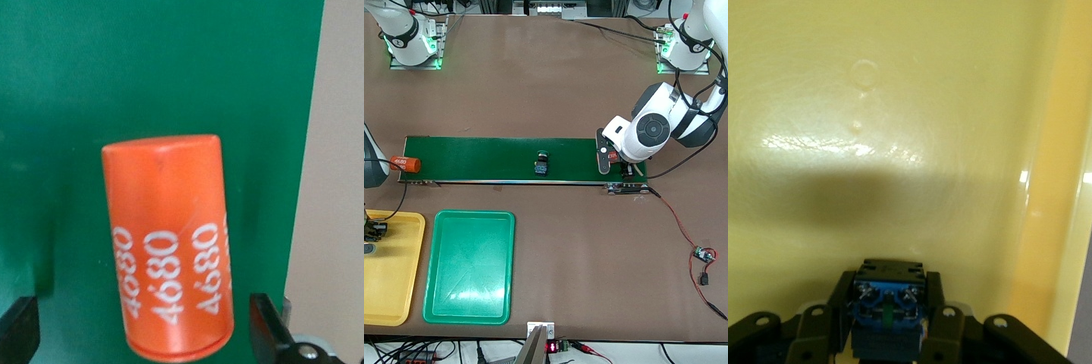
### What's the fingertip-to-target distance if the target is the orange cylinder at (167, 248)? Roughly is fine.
Around 2in

